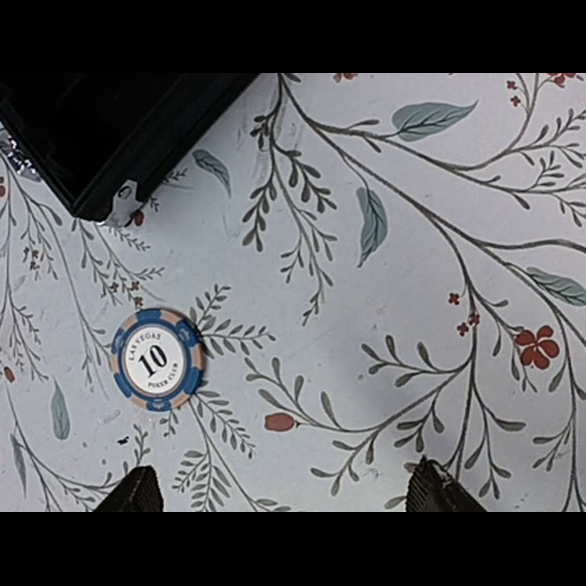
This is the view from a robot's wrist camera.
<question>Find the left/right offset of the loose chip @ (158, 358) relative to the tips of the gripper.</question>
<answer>From here, 4.6 centimetres to the left.</answer>
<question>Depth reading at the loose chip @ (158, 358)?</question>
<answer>About 17.2 centimetres from the camera.</answer>
